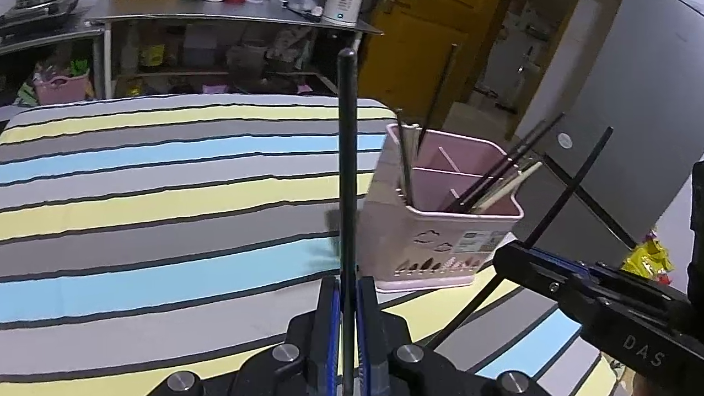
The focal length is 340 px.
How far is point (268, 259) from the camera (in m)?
0.331
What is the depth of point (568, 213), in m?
1.038
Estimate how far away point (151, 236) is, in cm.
30.4
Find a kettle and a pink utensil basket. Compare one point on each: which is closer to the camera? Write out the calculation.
Kettle: pixel (343, 7), depth ≈ 120.9 cm
Pink utensil basket: pixel (423, 246), depth ≈ 31.1 cm
Comparison: 31.1 < 120.9
Closer: pink utensil basket
